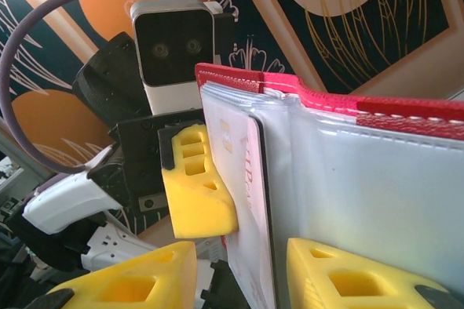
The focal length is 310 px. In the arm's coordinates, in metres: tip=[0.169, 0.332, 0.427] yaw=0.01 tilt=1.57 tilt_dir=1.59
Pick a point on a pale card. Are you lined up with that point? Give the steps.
Pale card: pixel (246, 177)
Spot straight below the gripper: (266, 284)
Offset right in the picture ≈ 0.010 m (measured in the arm's xy plane; from this camera angle, the point appears left of the landing spot)
Offset up in the picture ≈ 0.018 m
Picture right, in the arm's axes = (cos(yaw), sin(yaw)) = (cos(0.01), sin(0.01)) = (1.000, 0.010)
Picture up, in the arm's axes = (-sin(yaw), cos(yaw)) = (-0.010, 1.000)
Move = offset right * picture right + offset up * picture up = 0.010 * (1.000, 0.010) + 0.018 * (-0.010, 1.000) = (0.010, 0.018) m
Goal = tip + move = (0.169, 0.332) + (0.010, 0.018) = (0.179, 0.350) m
Distance to move = sqrt(0.010^2 + 0.018^2) = 0.021 m
Lined up (within 0.02 m)? 0.021 >= 0.02, so no
